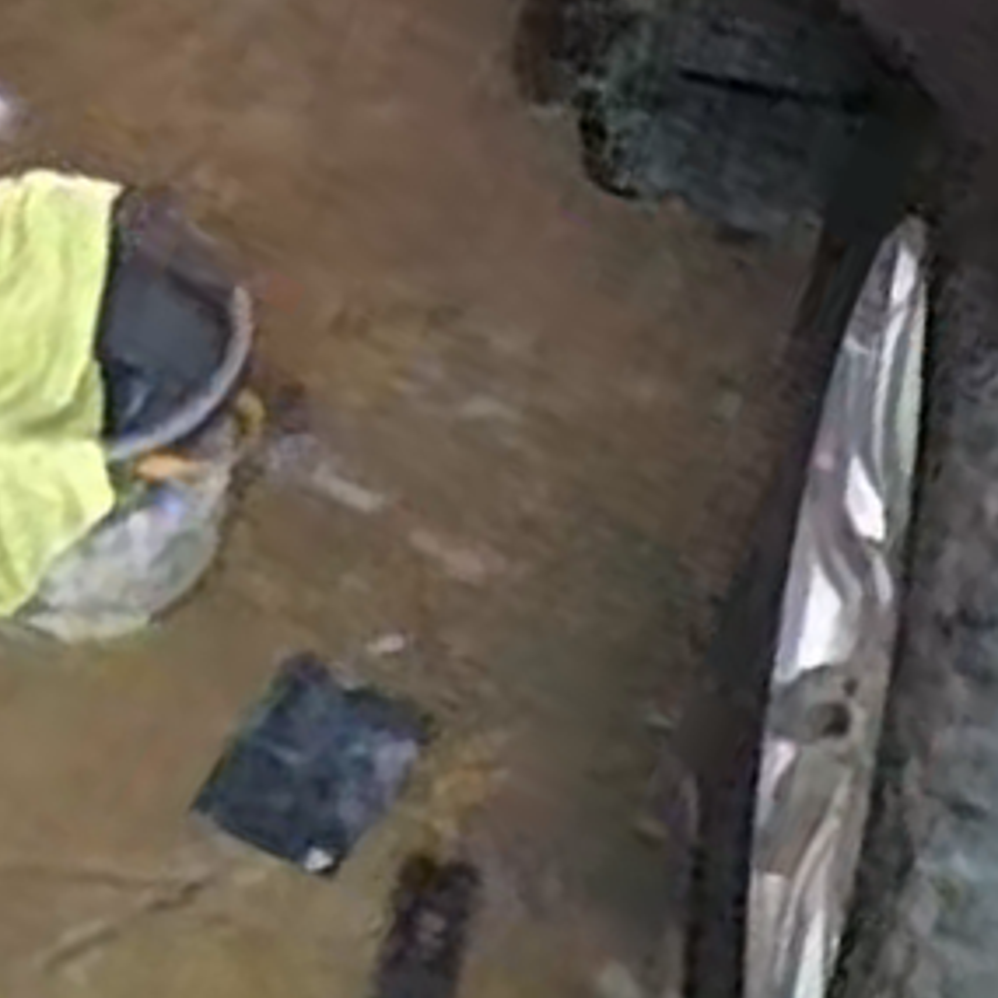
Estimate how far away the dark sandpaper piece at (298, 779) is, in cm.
164.9
